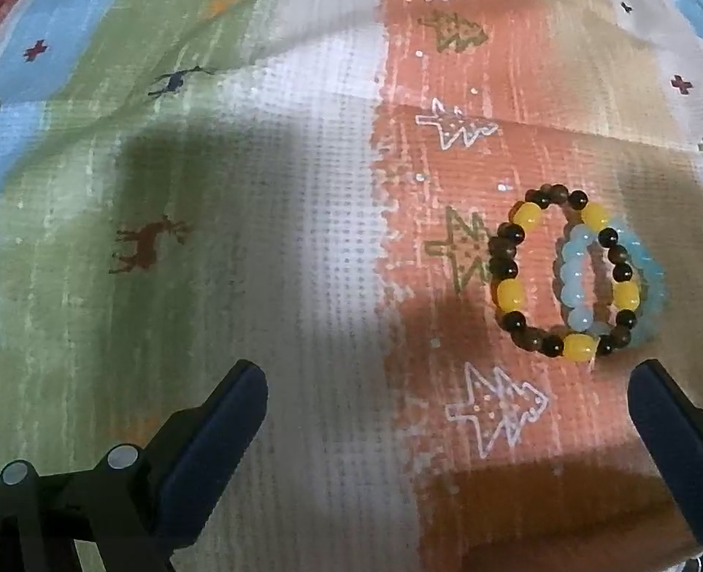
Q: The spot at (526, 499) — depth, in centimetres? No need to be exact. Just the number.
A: 15
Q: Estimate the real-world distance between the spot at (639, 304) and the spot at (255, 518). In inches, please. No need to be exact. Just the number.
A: 8
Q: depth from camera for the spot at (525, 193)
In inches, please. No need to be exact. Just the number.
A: 8
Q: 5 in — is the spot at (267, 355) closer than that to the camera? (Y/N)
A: N.
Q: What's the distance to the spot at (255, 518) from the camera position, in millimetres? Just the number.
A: 145
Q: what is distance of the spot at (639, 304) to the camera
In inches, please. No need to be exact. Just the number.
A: 7
